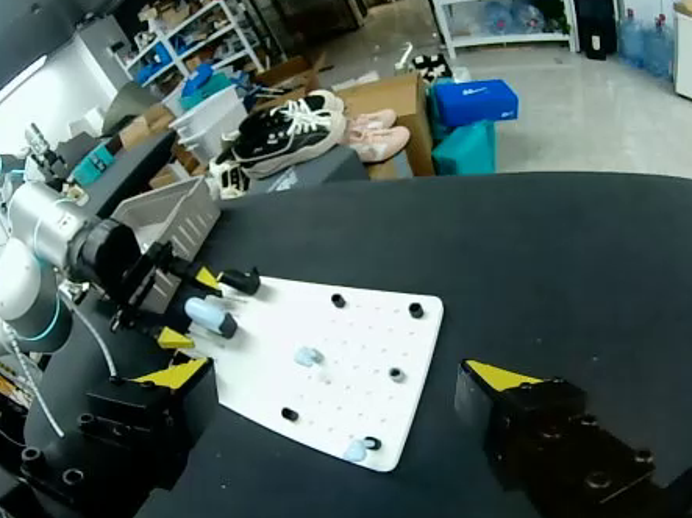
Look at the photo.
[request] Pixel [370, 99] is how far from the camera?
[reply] 46.7 inches
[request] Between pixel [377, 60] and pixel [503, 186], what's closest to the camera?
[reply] Pixel [503, 186]
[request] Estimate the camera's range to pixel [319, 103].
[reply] 32.1 inches
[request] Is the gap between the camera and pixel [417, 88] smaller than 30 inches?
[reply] No
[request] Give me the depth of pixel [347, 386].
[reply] 10.6 inches
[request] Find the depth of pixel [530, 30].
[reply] 78.8 inches
